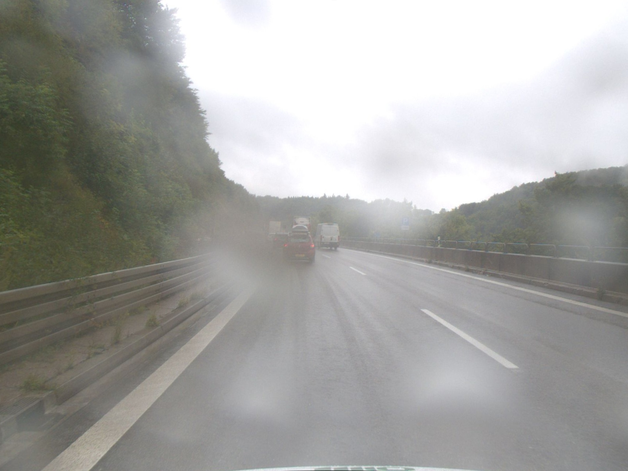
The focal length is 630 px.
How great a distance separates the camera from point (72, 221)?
503 inches

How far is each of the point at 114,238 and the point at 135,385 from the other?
10.1 meters

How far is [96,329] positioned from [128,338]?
1.66 feet

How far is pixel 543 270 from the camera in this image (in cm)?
2127

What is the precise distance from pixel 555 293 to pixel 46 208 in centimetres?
1323

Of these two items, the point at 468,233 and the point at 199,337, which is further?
the point at 468,233

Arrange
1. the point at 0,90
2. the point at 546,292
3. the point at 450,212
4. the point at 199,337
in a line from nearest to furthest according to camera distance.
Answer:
1. the point at 199,337
2. the point at 0,90
3. the point at 546,292
4. the point at 450,212

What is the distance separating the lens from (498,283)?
2083 centimetres

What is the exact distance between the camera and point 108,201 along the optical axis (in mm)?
18550

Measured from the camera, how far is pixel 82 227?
13.7m

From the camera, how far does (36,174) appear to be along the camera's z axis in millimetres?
14090

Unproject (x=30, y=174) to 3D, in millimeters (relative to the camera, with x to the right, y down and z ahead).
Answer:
(-6115, -1260, 13857)

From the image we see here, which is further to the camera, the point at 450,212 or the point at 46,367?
the point at 450,212

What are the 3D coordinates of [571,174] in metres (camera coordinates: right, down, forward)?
(17.87, -4.00, 43.43)

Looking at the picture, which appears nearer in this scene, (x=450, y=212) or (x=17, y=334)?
(x=17, y=334)

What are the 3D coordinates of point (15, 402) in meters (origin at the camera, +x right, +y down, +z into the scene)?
(-2.51, 1.34, 5.42)

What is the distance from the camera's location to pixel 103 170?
18.4 m

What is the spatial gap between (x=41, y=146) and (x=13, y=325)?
7944 millimetres

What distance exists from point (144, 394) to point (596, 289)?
13.9 metres

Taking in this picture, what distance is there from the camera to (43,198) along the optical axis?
12832 mm

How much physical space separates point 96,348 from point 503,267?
20.6 meters

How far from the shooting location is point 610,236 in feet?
108

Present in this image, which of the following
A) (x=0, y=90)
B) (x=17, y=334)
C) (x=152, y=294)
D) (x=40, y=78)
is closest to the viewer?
(x=17, y=334)
